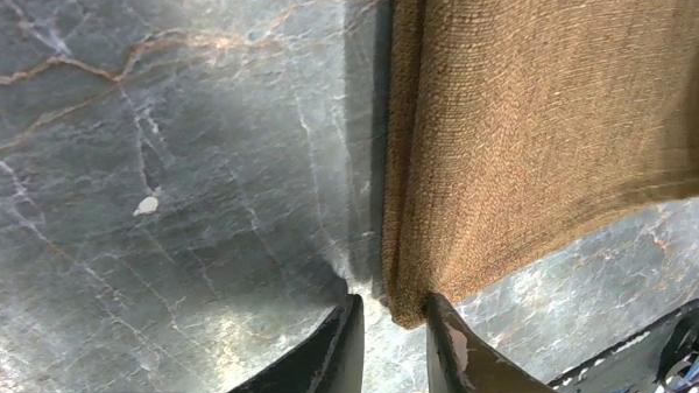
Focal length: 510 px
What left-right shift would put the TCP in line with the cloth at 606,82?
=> 7 cm to the right.
